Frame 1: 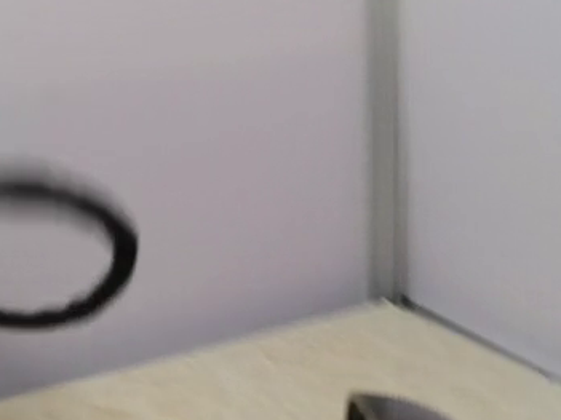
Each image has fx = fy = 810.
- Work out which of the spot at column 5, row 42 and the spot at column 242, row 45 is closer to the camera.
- The spot at column 5, row 42
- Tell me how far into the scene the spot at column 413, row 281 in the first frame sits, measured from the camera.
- 105.6 cm
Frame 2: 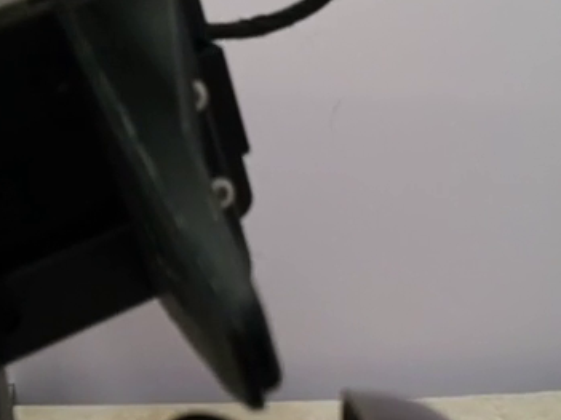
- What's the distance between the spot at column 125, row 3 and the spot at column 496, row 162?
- 77.7 cm
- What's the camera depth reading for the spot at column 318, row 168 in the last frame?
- 83.1 cm
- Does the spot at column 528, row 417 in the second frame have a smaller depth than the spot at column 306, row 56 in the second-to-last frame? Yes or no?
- Yes
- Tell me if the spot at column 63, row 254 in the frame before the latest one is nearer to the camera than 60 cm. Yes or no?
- No
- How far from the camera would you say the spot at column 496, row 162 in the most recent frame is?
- 87.5 cm
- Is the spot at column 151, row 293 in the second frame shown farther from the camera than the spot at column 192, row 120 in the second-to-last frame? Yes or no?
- No
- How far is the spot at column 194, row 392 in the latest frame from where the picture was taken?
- 85.3 cm
